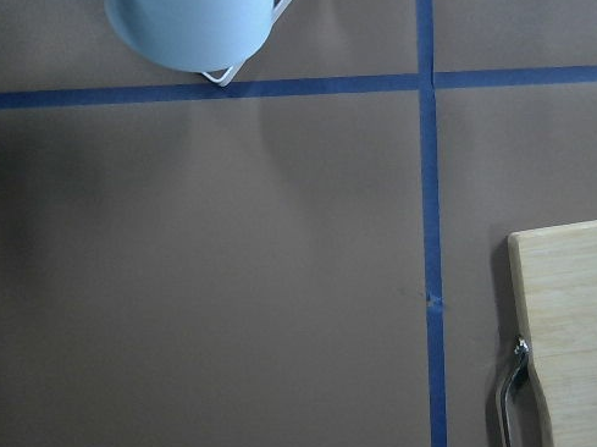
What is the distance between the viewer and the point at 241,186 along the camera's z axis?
34.8 centimetres

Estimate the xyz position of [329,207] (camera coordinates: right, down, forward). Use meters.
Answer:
(0.019, -0.010, 0.345)

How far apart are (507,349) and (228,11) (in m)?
0.251

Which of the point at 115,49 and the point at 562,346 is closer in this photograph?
the point at 562,346

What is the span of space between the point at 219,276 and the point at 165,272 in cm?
3.3

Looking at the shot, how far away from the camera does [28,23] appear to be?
351 mm

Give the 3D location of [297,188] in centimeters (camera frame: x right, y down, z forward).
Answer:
(-0.1, -2.1, 34.6)

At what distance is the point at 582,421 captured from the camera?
1.077ft

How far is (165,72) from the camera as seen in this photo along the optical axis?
34.7 cm

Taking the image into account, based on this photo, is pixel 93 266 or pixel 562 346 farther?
pixel 93 266

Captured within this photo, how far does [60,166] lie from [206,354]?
0.146 metres

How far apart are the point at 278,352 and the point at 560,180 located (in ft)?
0.657

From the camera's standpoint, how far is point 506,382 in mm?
342

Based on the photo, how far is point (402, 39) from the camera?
1.112 feet

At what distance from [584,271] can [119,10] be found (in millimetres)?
281

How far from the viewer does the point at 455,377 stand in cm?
34.4

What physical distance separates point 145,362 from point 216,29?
0.214 meters

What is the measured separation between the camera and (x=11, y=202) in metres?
0.355

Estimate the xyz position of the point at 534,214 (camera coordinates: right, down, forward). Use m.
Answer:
(0.142, -0.006, 0.338)

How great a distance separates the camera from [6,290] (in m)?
0.357
